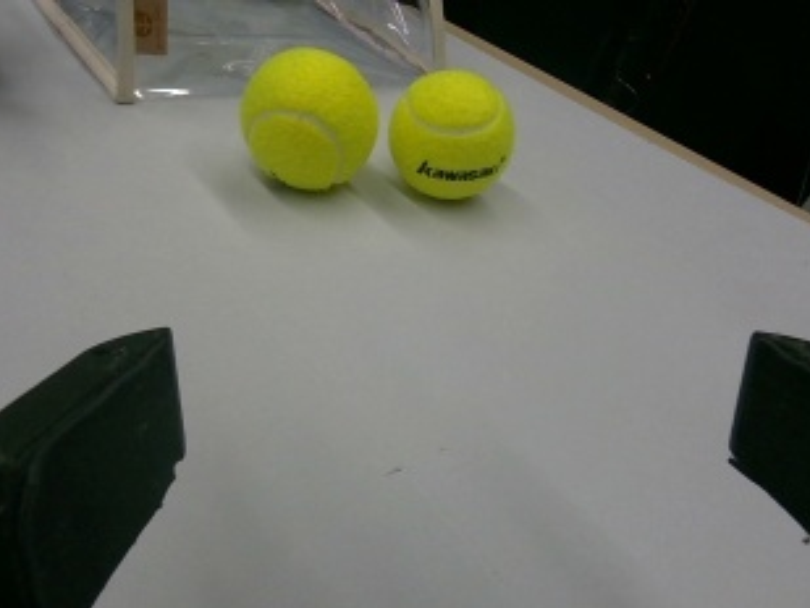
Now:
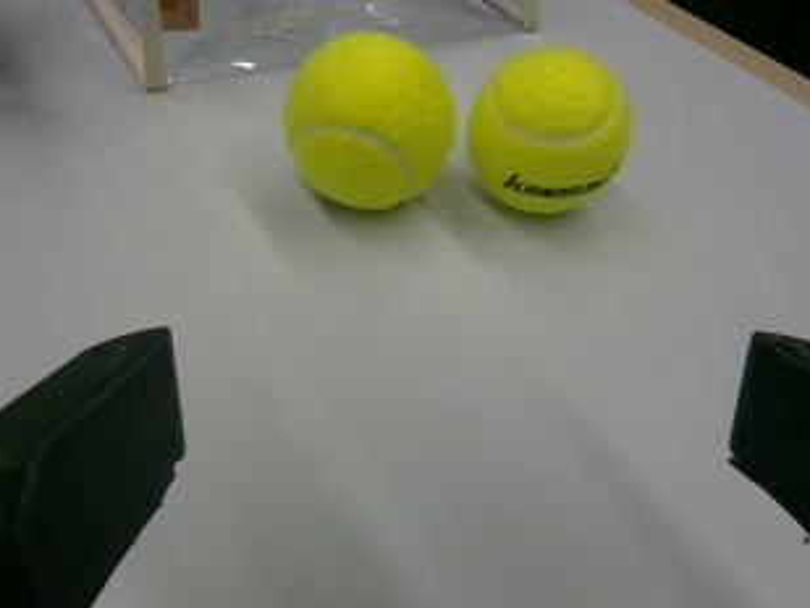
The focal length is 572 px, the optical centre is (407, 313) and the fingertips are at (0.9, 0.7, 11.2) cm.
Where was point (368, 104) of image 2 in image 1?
[309, 94]
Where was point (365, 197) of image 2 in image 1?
[307, 173]
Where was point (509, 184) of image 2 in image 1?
[422, 170]
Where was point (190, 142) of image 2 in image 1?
[156, 141]
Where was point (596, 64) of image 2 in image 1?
[484, 80]
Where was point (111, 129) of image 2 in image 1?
[86, 128]
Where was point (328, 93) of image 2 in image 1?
[278, 86]
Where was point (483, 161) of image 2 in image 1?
[400, 152]
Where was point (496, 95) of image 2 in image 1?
[409, 101]
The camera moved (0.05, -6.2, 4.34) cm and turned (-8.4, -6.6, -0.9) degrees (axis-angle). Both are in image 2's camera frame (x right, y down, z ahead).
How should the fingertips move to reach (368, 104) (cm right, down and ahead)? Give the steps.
In image 1: (309, 94)
Lens distortion: small
Corrected for the turn = (309, 94) rotated by (8.4, 6.6, 0.9) degrees = (376, -6)
Disparity in y = -6 - 104 = -110 px
Pixels from centre = -6 - 313 = -319 px
Depth = (focal length × move down - pixels from centre × move ahead) / disparity = (572 × (-6.2) - (-319) × 4.34) / (-110) = (-3546.4 - (-1384.46)) / (-110) = -2161.94 / (-110) = 19.7 cm
Right of the camera = (x - centre x) × depth / focal length = (368 - 407) × 19.7 / 572 = -1.3 cm
Down from the camera = (y - centre y) × depth / focal length = (104 - 313) × 19.7 / 572 = -7.2 cm
Offset = (right, down, depth) - fingertips = (-1.3, -7.2, 19.7) - (0.9, 0.7, 11.2) = (-2.2, -7.9, 8.5) cm
Between the fingers? no
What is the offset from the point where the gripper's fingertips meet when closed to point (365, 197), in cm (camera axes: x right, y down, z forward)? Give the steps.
In image 1: (307, 173)
Lens distortion: small
Corrected for the turn = (307, 173) rotated by (8.4, 6.6, 0.9) degrees = (374, 82)
Disparity in y = 82 - 197 = -115 px
Pixels from centre = 82 - 313 = -231 px
Depth = (focal length × move down - pixels from centre × move ahead) / disparity = (572 × (-6.2) - (-231) × 4.34) / (-115) = (-3546.4 - (-1002.54)) / (-115) = -2543.86 / (-115) = 22.1 cm
Right of the camera = (x - centre x) × depth / focal length = (365 - 407) × 22.1 / 572 = -1.6 cm
Down from the camera = (y - centre y) × depth / focal length = (197 - 313) × 22.1 / 572 = -4.5 cm
Offset = (right, down, depth) - fingertips = (-1.6, -4.5, 22.1) - (0.9, 0.7, 11.2) = (-2.5, -5.2, 10.9) cm
Between the fingers? no
